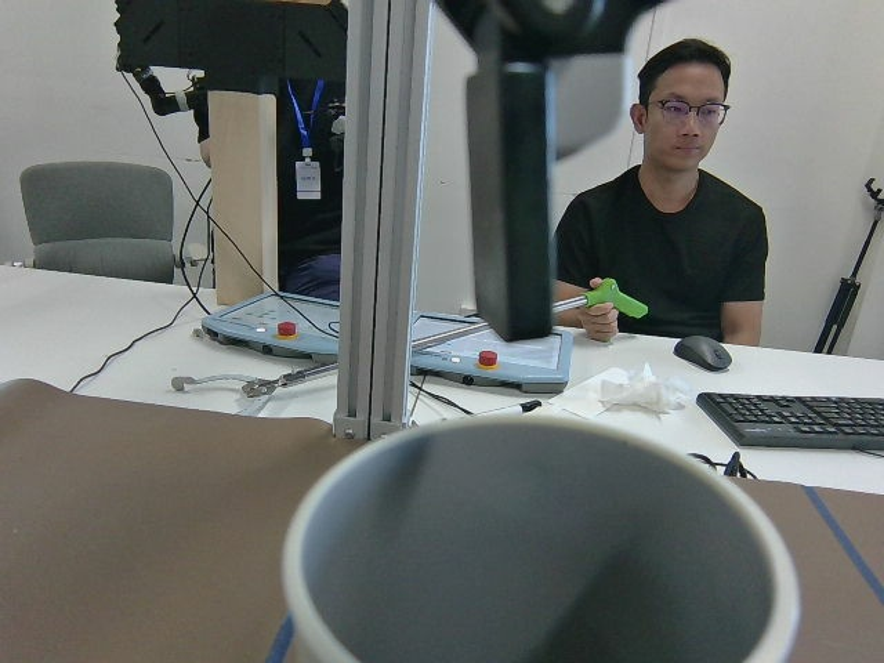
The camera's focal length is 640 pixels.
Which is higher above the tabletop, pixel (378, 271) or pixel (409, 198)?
Pixel (409, 198).

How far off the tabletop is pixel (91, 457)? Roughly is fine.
0 cm.

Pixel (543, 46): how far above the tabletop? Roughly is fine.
32 cm.

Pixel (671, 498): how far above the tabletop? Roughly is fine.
24 cm.

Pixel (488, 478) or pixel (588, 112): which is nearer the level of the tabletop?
Pixel (488, 478).

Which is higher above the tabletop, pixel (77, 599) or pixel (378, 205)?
Pixel (378, 205).

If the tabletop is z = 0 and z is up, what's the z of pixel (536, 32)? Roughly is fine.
33 cm.

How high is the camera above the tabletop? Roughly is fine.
32 cm.

